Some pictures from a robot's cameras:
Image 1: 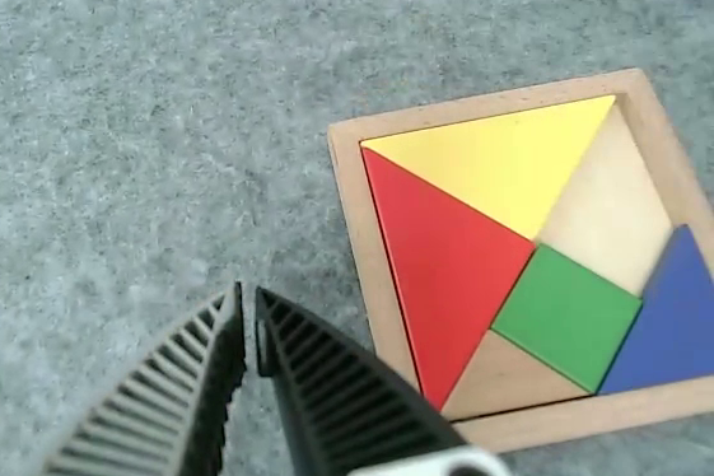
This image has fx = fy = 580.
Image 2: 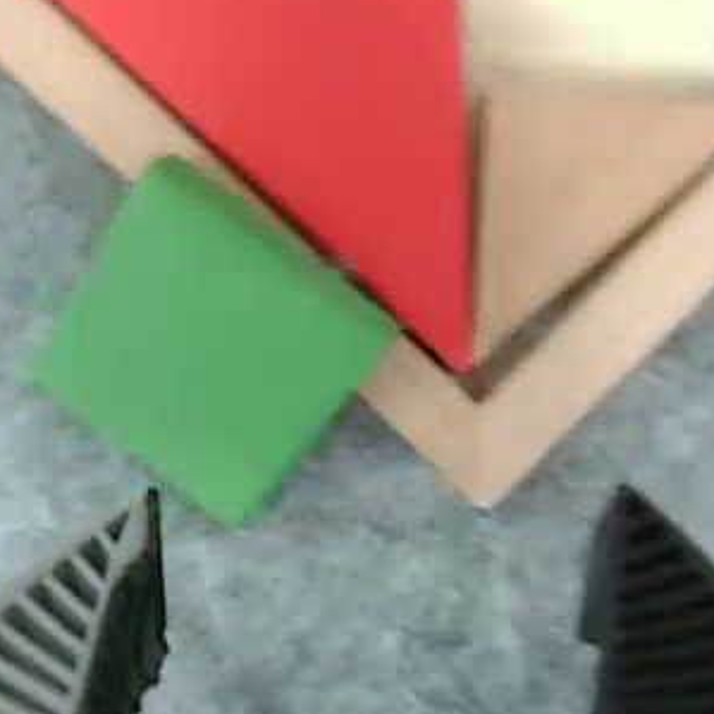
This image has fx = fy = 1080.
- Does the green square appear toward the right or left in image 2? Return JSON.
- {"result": "left"}
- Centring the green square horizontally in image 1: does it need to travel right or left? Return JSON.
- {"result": "left"}
